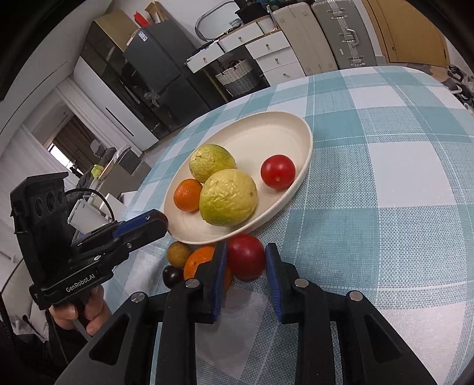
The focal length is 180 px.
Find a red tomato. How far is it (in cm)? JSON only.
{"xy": [278, 172], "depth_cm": 14.5}
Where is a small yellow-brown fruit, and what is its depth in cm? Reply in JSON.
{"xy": [178, 253], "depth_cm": 16.0}
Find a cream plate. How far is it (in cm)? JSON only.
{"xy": [275, 130], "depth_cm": 21.6}
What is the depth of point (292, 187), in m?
0.126
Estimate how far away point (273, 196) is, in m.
0.164
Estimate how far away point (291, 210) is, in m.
0.150
